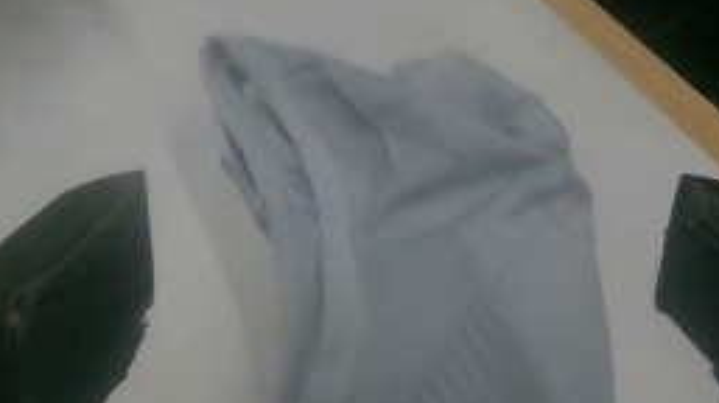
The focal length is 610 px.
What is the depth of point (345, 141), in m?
0.286
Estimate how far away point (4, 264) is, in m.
0.067
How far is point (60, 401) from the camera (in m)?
0.067
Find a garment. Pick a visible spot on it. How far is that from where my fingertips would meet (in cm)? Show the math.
Where the fingertips would meet: at (391, 205), depth ≈ 11.2 cm
Garment: at (412, 188), depth ≈ 25.0 cm
Forward = object depth - fingertip depth = 25.0 - 11.2 = 13.8 cm
Right of the fingertips ≈ 2.0 cm
Down from the fingertips ≈ 0.1 cm
Total distance = √(forward² + right² + down²) = √(13.8² + 2.0² + 0.1²) = 13.9 cm
